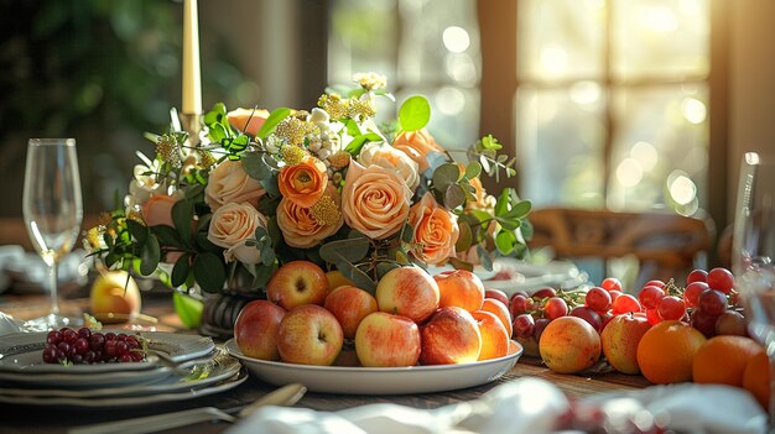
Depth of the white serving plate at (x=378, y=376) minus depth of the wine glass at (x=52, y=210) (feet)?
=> -1.6
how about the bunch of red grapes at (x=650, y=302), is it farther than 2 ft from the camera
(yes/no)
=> yes
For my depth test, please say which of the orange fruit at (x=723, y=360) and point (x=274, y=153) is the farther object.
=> point (x=274, y=153)
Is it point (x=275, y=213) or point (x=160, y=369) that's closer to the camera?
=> point (x=160, y=369)
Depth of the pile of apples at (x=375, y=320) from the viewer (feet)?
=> 5.1
